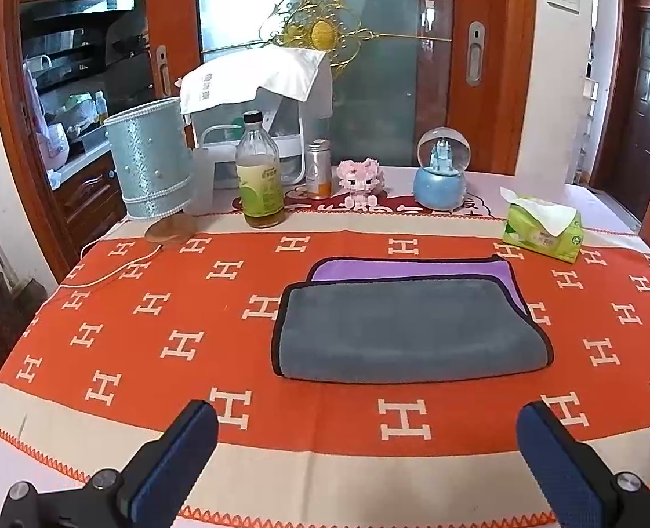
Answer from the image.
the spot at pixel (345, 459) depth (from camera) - 10.9 in
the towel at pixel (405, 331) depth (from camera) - 15.1 in
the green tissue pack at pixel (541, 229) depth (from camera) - 19.0 in
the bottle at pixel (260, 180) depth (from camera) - 22.2 in
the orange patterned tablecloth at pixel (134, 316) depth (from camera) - 17.7 in
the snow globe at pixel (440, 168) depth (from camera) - 24.2 in
